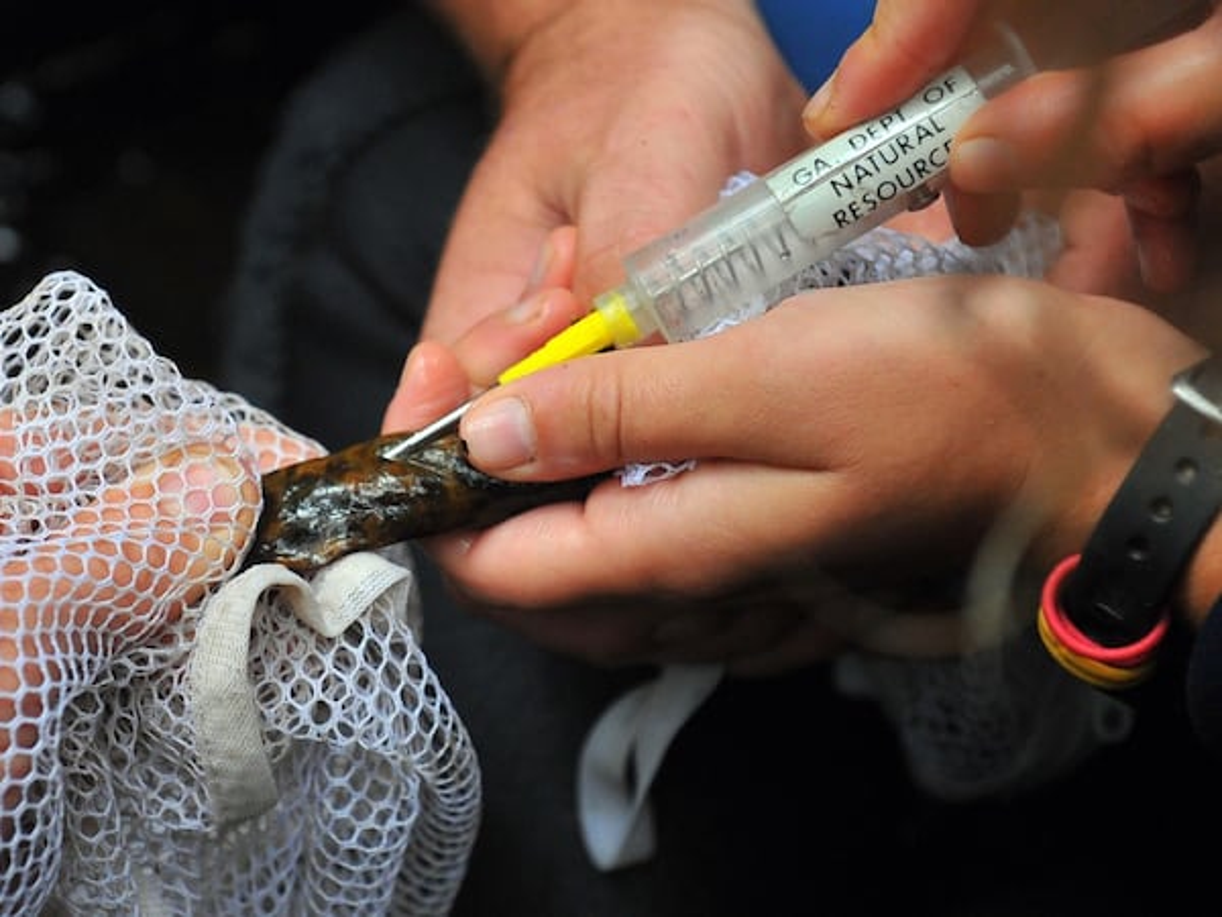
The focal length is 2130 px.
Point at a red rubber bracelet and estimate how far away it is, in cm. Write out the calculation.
Position in the image: (1080, 638)
Edges: (1041, 594), (1147, 659)
Apparent span = √((1147 − 1041)² + (659 − 594)²) = 124 px
Actual span ≈ 2.6 cm
Distance = focal length × actual span ÷ apparent span = 2130 × 2.6 ÷ 124 = 44.7 cm
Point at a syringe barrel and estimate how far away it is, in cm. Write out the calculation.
Position in the image: (811, 206)
Edges: (636, 320), (1027, 60)
Apparent span = √((1027 − 636)² + (320 − 60)²) = 470 px
Actual span ≈ 10.0 cm
Distance = focal length × actual span ÷ apparent span = 2130 × 10.0 ÷ 470 = 45.3 cm
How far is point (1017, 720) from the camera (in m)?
0.537
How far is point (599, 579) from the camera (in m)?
0.462
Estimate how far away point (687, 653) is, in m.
0.525
